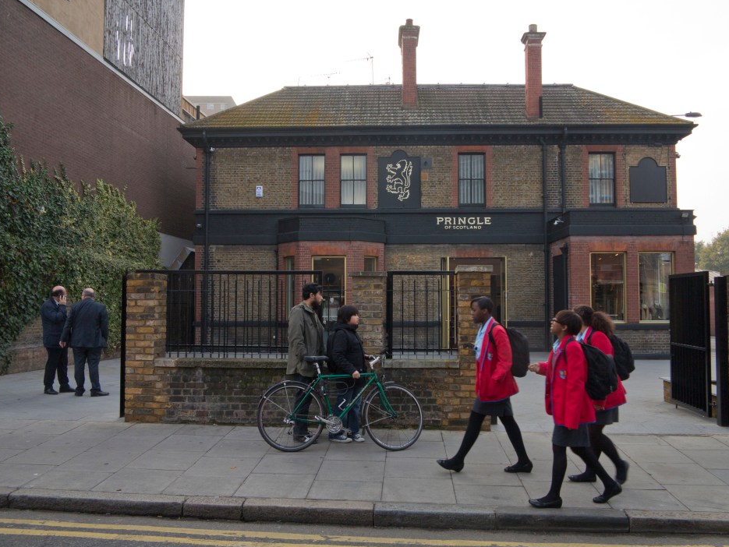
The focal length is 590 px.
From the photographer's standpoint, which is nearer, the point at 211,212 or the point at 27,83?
the point at 27,83

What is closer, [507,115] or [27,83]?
[27,83]

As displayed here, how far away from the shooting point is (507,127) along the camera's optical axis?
19069 mm

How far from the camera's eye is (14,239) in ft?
43.1

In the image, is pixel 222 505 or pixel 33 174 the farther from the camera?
pixel 33 174

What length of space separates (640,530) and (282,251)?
15112mm

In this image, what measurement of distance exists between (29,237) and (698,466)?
45.9ft

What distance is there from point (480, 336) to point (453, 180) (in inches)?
553

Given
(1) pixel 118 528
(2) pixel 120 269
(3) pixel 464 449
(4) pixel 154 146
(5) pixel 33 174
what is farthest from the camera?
(4) pixel 154 146

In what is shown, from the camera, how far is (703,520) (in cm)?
479

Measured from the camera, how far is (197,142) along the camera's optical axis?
64.2ft

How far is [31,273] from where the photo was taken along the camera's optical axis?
13588mm

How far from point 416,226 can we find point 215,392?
12286mm

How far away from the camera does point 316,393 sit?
7.01m

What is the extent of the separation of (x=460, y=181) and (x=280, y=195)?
6015 millimetres

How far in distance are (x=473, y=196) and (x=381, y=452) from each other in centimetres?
1394

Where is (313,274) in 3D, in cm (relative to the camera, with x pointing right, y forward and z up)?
(-70, 806, -2)

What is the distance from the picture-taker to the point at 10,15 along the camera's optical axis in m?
13.8

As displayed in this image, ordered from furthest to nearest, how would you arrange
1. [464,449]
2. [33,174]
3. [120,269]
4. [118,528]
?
[120,269] → [33,174] → [464,449] → [118,528]

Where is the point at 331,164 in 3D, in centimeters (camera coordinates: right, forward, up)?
(-109, 1955, 363)

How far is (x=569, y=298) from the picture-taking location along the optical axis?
1758cm

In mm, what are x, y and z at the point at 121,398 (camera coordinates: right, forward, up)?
(-3441, 8308, -1770)

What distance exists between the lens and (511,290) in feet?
61.9
